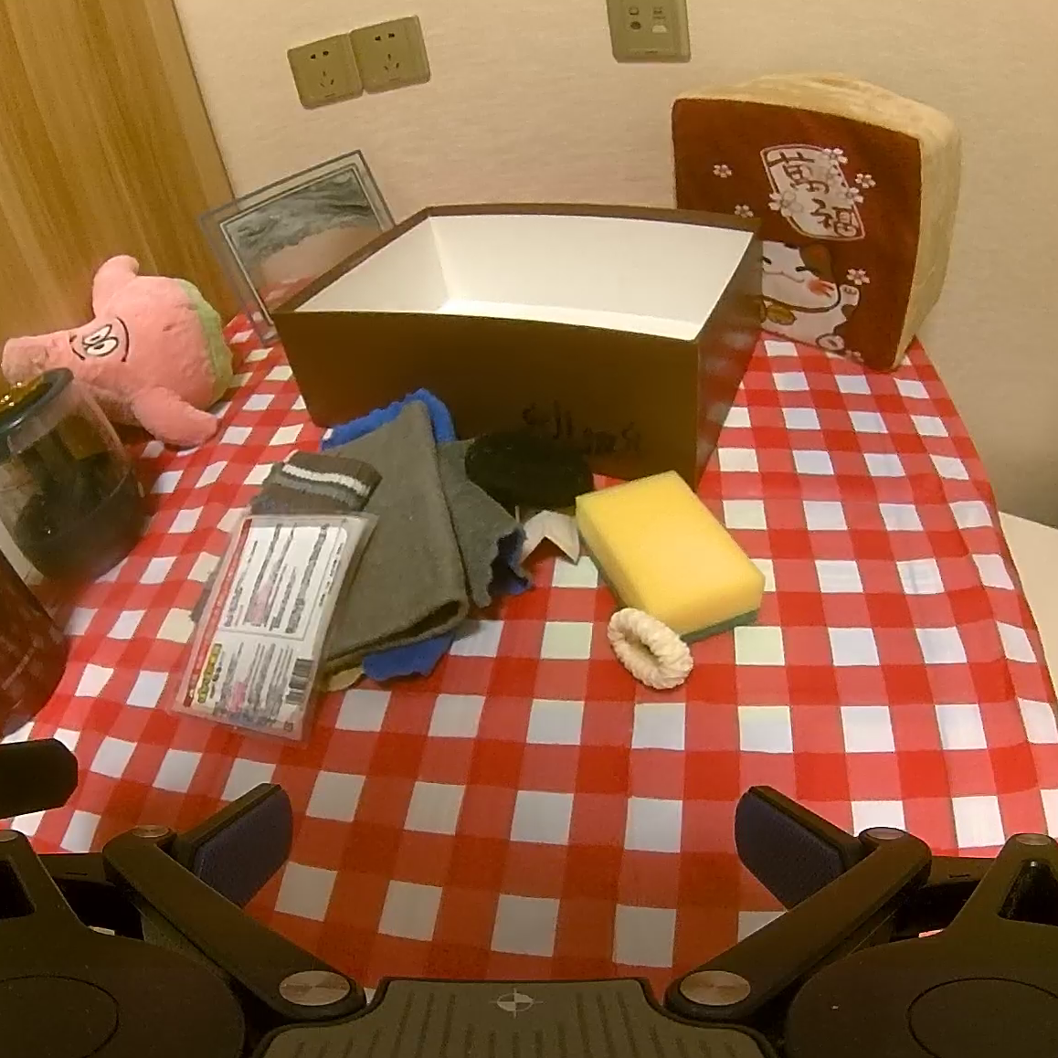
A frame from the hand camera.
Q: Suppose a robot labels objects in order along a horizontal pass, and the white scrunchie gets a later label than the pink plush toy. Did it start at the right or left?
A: left
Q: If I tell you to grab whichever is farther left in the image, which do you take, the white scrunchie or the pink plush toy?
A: the pink plush toy
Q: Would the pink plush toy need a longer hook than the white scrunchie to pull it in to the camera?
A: yes
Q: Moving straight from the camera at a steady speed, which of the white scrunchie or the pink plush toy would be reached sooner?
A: the white scrunchie
